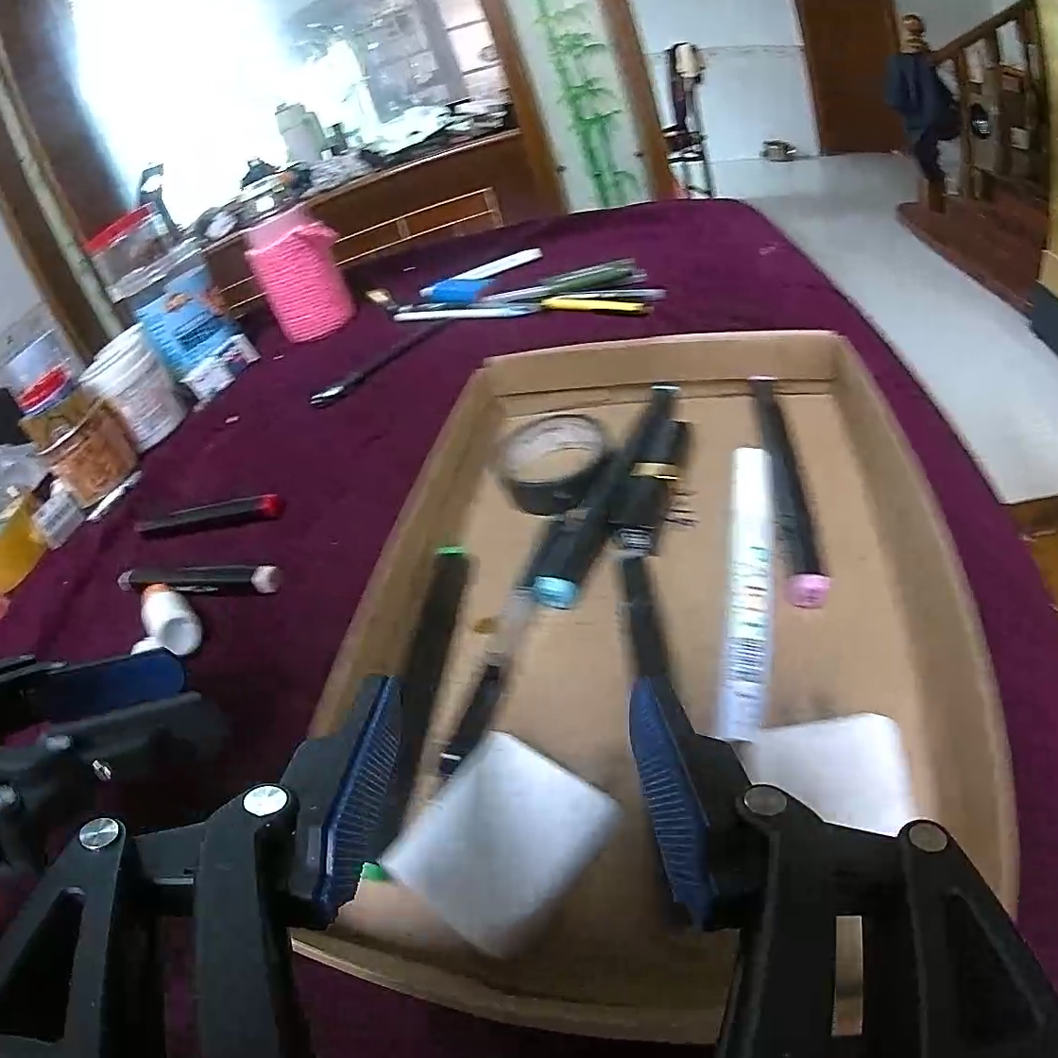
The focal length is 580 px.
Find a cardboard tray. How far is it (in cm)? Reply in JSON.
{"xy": [894, 644], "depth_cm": 17.2}
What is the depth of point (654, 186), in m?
1.154
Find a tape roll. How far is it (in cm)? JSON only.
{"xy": [548, 465], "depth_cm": 28.2}
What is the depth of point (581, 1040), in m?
0.121
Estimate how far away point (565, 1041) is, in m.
0.122
